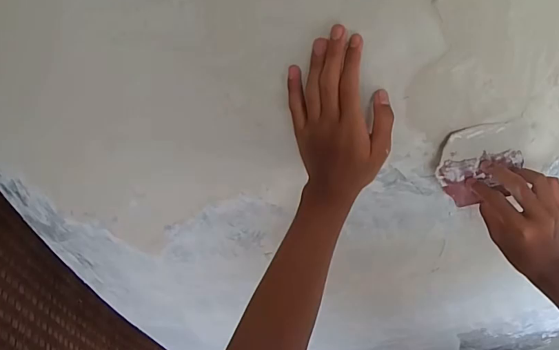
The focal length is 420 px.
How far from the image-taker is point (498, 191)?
1.325 feet

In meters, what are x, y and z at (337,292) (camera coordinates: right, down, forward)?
(0.088, 0.192, 0.672)

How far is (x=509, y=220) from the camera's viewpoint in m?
0.390

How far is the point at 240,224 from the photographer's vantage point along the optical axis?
0.571 m

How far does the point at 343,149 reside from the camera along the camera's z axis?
39.7 cm

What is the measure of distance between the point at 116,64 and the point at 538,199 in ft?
1.505

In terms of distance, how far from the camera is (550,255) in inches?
14.49

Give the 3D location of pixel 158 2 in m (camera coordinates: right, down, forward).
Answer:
(-0.119, -0.149, 0.354)

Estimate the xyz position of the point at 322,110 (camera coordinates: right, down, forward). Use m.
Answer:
(0.039, -0.060, 0.389)

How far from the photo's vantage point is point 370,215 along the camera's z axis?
533 millimetres

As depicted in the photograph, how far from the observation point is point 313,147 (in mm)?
421

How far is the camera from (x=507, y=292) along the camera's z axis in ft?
2.251

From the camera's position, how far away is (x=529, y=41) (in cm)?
33.5
